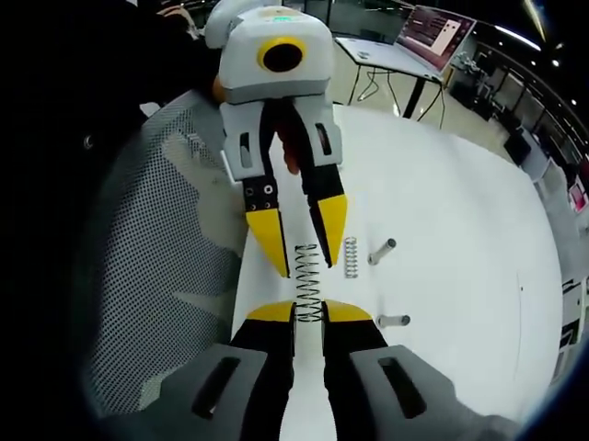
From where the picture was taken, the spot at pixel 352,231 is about 266 millimetres away.
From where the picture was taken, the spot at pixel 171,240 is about 176 millimetres away.
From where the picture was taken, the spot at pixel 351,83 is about 2096 millimetres away.
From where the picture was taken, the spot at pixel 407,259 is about 244 millimetres away.
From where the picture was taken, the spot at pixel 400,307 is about 210 millimetres away.
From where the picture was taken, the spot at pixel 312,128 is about 123 millimetres away.
